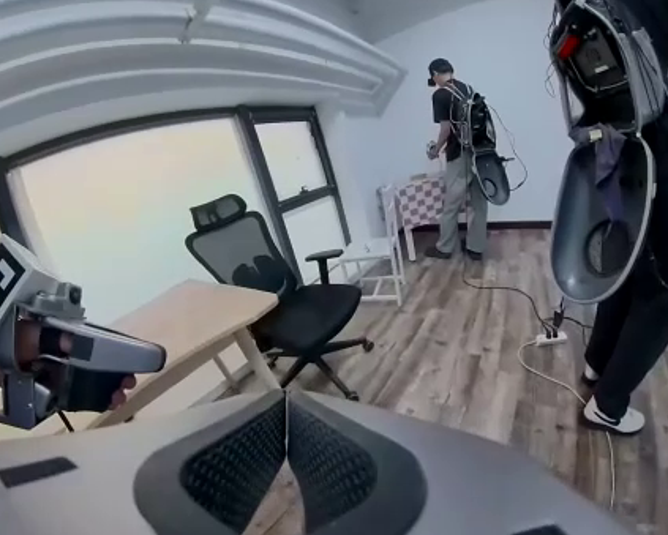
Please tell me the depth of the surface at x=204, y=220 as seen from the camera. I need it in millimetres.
Estimated at 1178 millimetres.
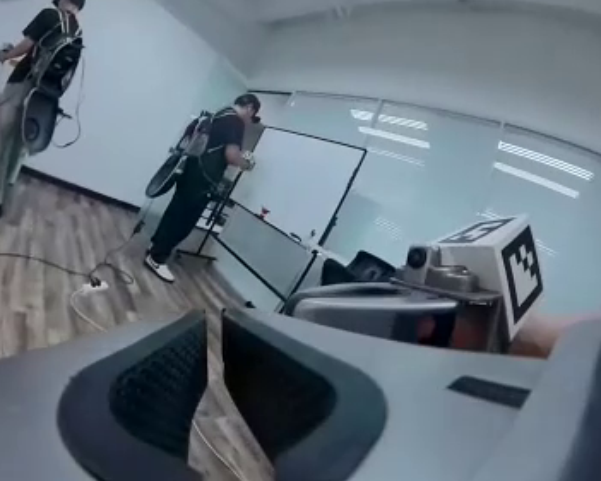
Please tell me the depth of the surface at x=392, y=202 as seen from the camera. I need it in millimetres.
Estimated at 2188 millimetres.
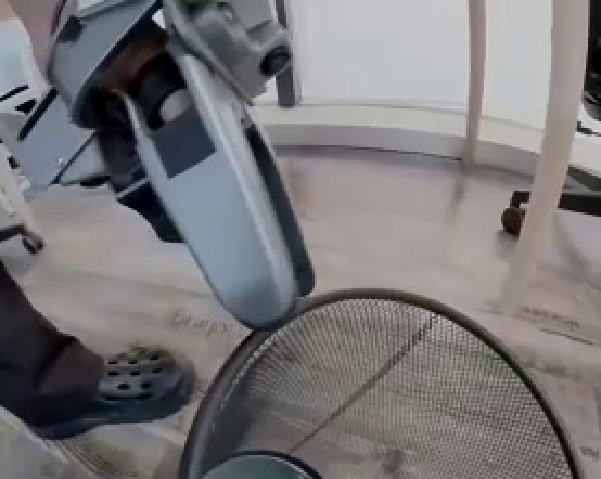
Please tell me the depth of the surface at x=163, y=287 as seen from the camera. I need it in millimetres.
Estimated at 636 millimetres.
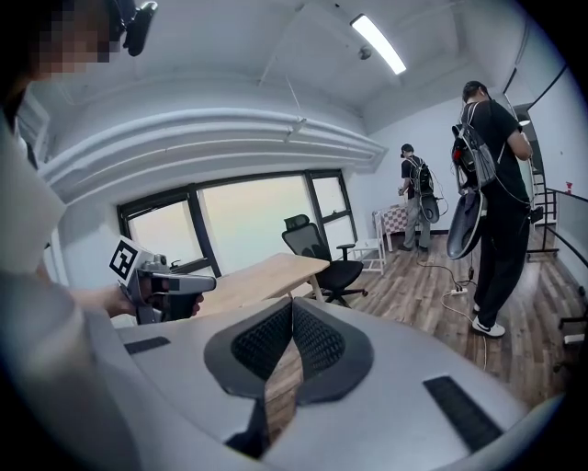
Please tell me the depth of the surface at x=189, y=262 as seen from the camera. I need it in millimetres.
Estimated at 1307 millimetres.
